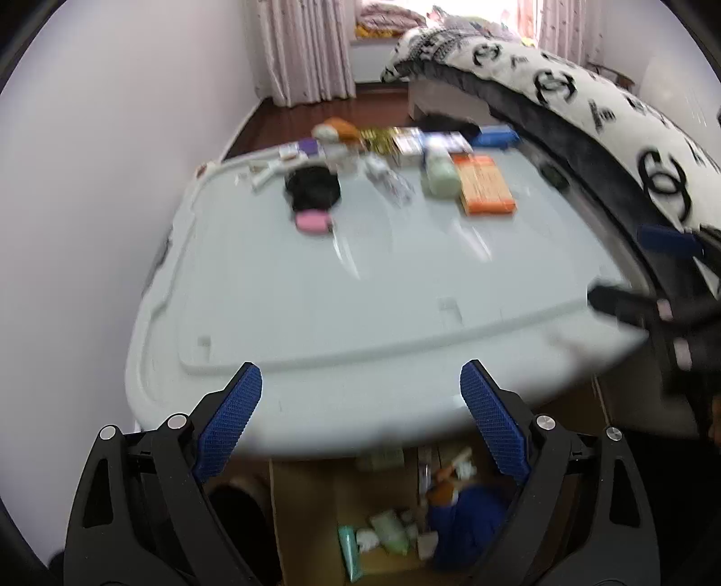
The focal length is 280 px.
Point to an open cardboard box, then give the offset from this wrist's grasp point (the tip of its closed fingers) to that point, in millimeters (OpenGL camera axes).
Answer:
(297,509), offset (-72, -210, -104)

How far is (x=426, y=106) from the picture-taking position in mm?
1085

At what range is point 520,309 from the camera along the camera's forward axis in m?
0.23

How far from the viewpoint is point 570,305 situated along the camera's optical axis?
223 mm

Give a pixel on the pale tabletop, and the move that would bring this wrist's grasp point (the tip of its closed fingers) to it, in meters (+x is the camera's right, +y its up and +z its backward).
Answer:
(360, 279), offset (-0.001, 0.047, -0.129)

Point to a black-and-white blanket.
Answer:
(600, 103)

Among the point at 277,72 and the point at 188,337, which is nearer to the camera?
the point at 188,337

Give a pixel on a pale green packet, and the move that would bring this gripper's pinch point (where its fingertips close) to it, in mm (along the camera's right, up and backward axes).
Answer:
[441,173], offset (98, 180, -175)

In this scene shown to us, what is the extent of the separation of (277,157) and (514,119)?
46.9 centimetres

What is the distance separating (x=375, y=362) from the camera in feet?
0.70

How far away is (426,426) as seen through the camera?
7.07 inches

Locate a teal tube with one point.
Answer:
(350,552)

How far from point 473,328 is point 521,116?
462mm

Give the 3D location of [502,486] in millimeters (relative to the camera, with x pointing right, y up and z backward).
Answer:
(265, -365, -374)

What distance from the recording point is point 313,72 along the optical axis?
1.41 m

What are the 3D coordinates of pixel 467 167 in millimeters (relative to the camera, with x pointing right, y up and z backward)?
(148, 174, -336)

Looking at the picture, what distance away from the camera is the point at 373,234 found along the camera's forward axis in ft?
0.97

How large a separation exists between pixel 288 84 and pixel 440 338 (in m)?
2.00

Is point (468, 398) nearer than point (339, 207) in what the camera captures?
Yes

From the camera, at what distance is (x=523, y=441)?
6.1 cm

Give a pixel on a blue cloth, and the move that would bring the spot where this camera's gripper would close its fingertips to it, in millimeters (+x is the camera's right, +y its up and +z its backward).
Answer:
(463,513), offset (178, -349, -210)

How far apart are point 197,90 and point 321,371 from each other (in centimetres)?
116.7

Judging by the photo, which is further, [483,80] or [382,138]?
[483,80]
